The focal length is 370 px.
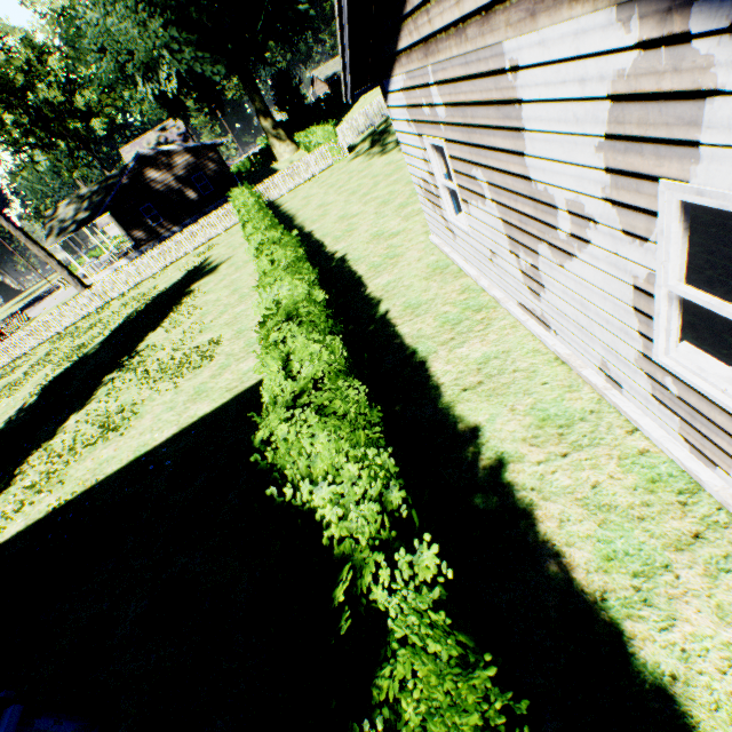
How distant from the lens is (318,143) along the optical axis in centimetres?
2520

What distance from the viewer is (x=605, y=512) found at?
11.5 feet

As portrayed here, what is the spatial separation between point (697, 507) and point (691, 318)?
245cm

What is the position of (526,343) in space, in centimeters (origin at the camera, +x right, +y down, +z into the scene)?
(242, -34, 552)

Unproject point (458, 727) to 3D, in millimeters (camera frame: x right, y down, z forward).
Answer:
(441, 1734, 1753)

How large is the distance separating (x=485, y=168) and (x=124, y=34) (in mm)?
39984

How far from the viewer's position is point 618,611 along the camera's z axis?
2.97 m

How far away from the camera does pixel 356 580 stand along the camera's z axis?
231 cm

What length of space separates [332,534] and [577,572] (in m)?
2.29

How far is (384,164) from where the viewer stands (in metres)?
18.6

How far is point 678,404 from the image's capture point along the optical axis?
10.5 feet

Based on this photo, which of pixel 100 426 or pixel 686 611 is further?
pixel 100 426

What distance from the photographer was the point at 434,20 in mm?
4074

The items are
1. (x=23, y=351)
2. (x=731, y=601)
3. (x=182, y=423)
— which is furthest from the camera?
(x=23, y=351)

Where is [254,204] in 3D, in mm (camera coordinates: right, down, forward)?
(-4737, -6875, 15547)

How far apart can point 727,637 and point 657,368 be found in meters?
2.02

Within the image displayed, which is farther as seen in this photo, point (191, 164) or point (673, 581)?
point (191, 164)

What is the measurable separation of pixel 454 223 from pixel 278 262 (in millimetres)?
3644

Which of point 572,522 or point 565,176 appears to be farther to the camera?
point 572,522

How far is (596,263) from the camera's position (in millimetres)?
3361

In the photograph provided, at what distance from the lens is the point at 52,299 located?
151 feet

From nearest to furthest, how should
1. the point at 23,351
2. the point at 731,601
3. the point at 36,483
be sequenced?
the point at 731,601 < the point at 36,483 < the point at 23,351

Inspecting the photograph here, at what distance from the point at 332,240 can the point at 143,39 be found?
30.1 meters
